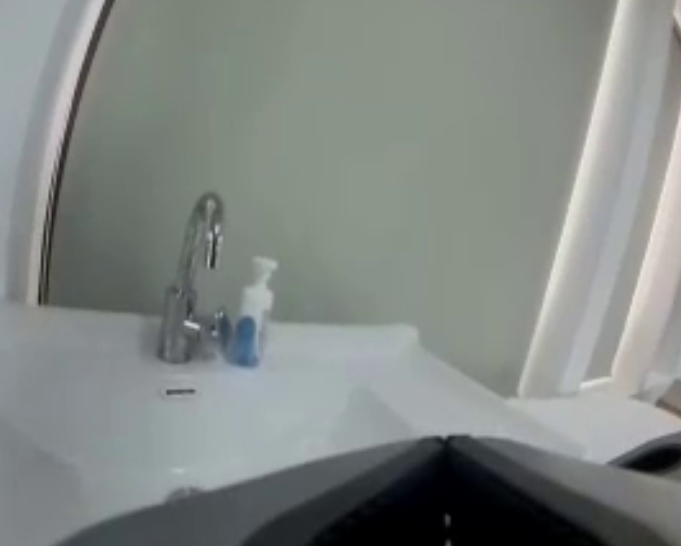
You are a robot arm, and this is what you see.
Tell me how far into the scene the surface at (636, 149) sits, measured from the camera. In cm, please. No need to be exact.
about 115 centimeters
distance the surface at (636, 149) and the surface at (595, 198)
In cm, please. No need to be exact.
about 26 centimeters
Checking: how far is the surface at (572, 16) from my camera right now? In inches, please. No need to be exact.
about 41 inches
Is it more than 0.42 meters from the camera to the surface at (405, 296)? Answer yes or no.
yes
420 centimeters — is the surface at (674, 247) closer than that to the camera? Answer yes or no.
yes
